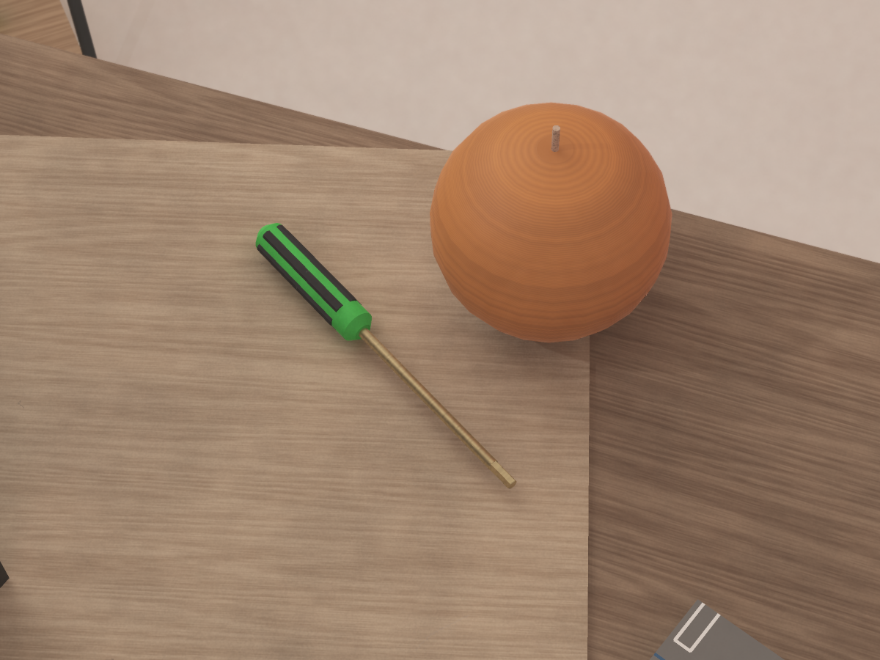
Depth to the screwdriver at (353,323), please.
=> 55.6 cm
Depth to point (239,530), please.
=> 52.3 cm
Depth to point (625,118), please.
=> 173.7 cm
